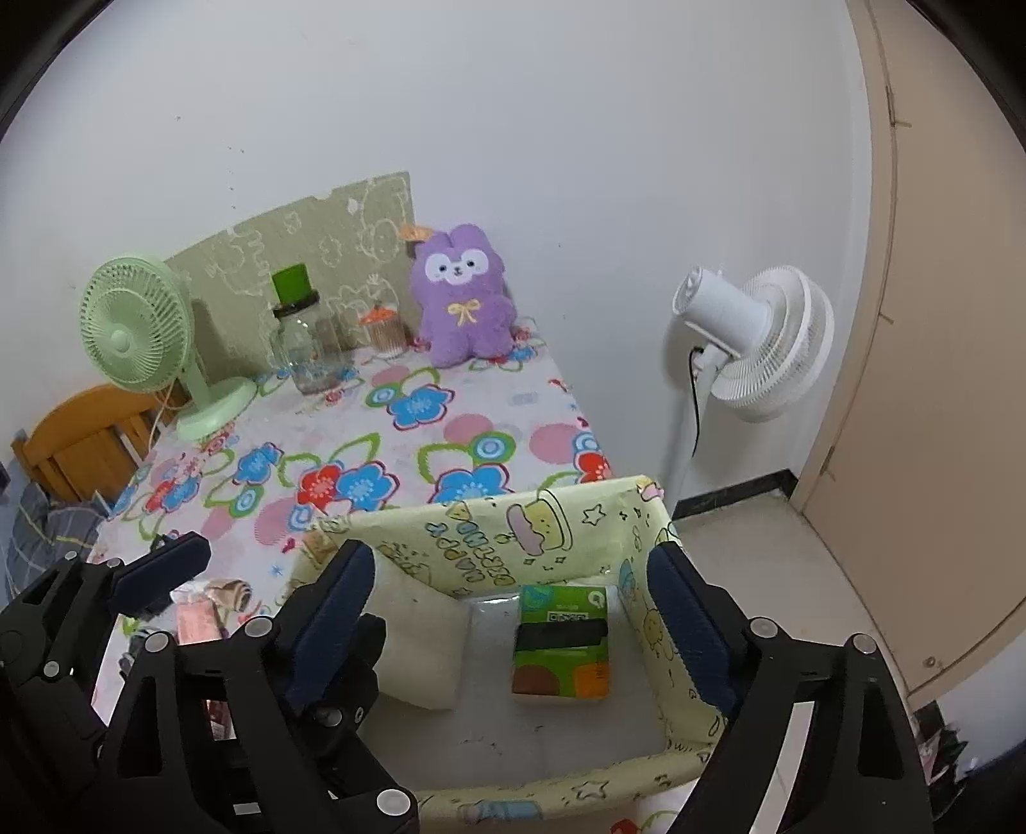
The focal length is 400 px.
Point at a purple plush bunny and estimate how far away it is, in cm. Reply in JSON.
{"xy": [465, 296], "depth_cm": 50.6}
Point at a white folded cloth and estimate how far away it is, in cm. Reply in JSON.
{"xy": [424, 648], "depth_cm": 18.8}
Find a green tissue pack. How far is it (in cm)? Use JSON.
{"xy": [562, 645], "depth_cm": 19.4}
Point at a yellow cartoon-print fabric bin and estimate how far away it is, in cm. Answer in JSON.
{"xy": [488, 546], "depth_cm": 21.6}
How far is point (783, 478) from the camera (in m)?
1.119
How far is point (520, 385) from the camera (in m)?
0.477
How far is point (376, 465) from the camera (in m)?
0.388
